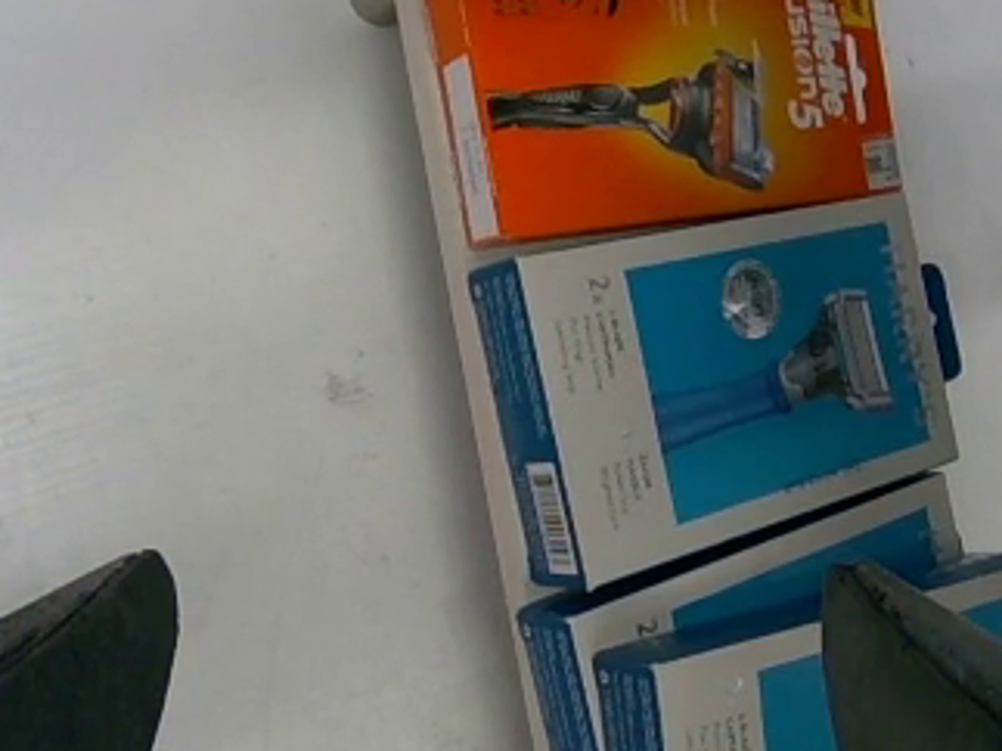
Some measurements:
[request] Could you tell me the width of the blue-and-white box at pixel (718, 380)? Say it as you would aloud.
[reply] one hundred nine millimetres
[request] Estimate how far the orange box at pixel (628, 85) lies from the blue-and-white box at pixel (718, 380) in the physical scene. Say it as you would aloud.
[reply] one hundred nine millimetres
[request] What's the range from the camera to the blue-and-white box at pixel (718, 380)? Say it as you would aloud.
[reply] four hundred thirty-five millimetres
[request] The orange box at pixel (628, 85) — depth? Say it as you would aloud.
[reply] four hundred thirty-one millimetres
